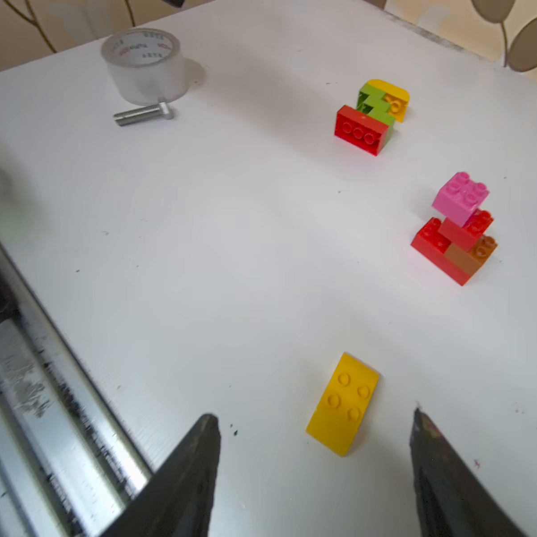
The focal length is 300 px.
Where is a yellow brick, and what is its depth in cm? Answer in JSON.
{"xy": [342, 404], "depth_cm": 22.3}
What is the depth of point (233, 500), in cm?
20.0
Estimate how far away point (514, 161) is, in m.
0.41
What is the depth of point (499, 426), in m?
0.23
